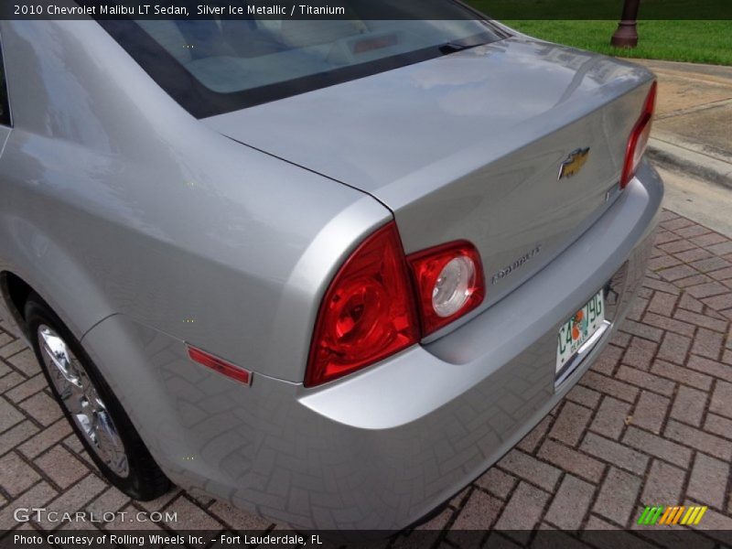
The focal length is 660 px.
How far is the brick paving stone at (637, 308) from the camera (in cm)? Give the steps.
Endpoints: (640, 296), (630, 320)
True size ≈ 12.4 cm
Size in the image = √((640 − 630)² + (320 − 296)²) = 26 px
Depth = focal length × true size / size in the image = 660 × 12.4 / 26 = 314.8 cm
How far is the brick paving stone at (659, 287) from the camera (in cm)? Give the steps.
Endpoints: (643, 283), (679, 290)
True size ≈ 18.7 cm
Size in the image = √((679 − 643)² + (290 − 283)²) = 37 px
Depth = focal length × true size / size in the image = 660 × 18.7 / 37 = 333.6 cm
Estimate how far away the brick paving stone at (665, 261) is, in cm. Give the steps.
Endpoints: (648, 268), (681, 260)
True size ≈ 17.9 cm
Size in the image = √((681 − 648)² + (268 − 260)²) = 34 px
Depth = focal length × true size / size in the image = 660 × 17.9 / 34 = 347.5 cm
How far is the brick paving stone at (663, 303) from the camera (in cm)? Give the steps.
Endpoints: (646, 302), (675, 307)
True size ≈ 14.2 cm
Size in the image = √((675 − 646)² + (307 − 302)²) = 29 px
Depth = focal length × true size / size in the image = 660 × 14.2 / 29 = 323.2 cm
